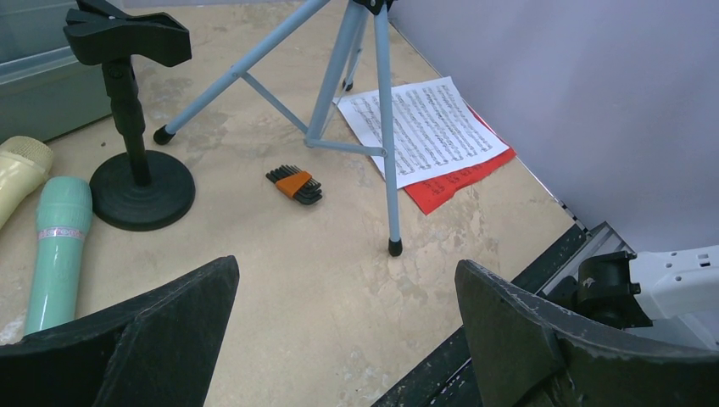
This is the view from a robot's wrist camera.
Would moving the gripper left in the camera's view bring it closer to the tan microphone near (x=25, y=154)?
Yes

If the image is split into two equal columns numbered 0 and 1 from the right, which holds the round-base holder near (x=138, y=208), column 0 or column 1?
Column 1

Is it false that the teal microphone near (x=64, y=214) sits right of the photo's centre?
Yes

